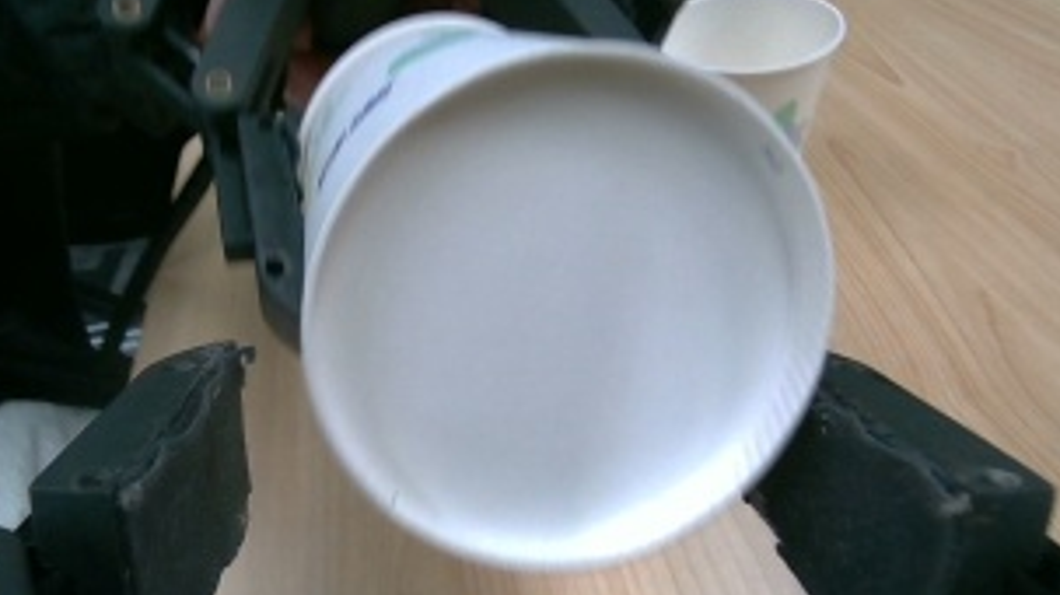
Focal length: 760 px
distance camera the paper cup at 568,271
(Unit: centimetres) roughly 8.1cm
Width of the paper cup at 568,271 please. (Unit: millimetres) roughly 56mm
